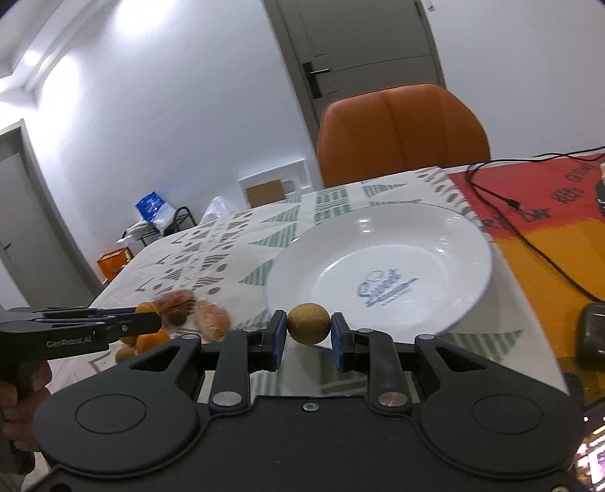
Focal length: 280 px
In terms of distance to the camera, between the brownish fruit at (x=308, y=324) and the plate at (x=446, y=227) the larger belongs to the plate.
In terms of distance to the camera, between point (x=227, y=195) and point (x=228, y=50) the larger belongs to point (x=227, y=195).
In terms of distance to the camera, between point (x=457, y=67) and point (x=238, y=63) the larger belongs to point (x=238, y=63).
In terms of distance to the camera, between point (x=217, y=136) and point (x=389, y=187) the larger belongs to point (x=217, y=136).
